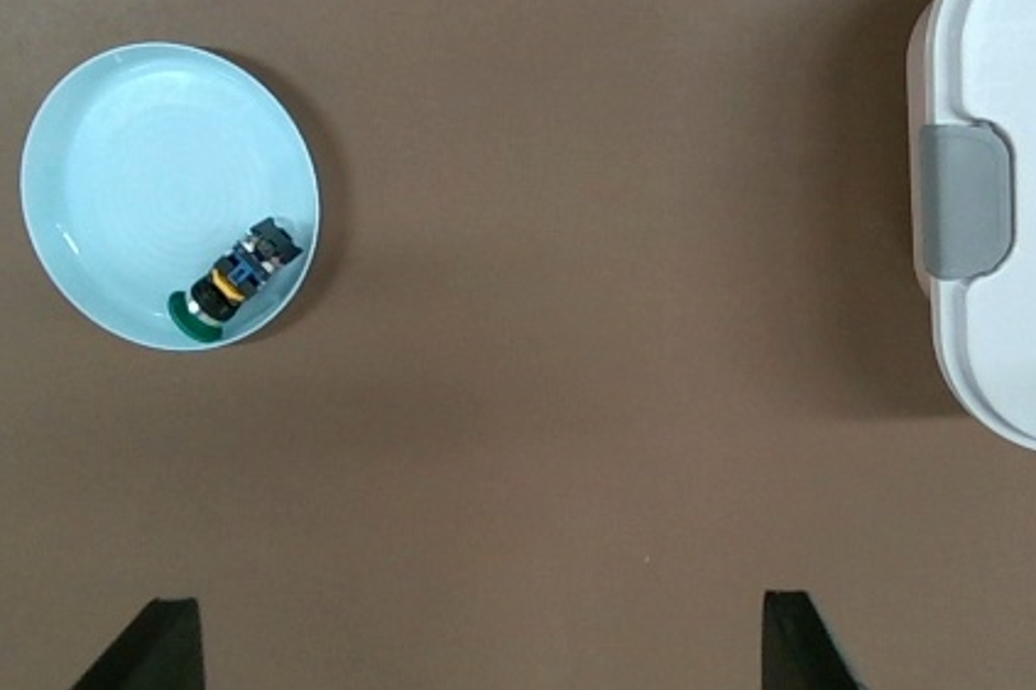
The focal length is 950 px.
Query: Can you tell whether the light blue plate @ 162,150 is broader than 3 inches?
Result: Yes
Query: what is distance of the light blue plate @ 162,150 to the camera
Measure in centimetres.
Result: I'd say 57.2 centimetres.
